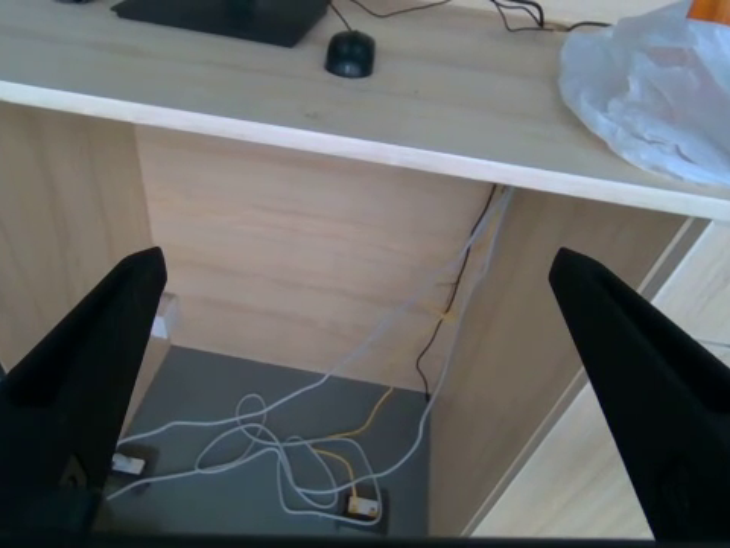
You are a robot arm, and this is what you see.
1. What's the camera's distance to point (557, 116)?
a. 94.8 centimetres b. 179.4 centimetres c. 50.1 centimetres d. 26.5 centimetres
c
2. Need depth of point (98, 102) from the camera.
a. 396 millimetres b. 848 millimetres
a
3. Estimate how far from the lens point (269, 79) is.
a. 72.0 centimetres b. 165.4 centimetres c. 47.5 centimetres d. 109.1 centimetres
c
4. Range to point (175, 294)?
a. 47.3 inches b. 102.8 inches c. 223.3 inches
a
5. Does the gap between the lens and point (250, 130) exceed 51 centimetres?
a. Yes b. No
b
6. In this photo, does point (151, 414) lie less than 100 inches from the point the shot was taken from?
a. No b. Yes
b
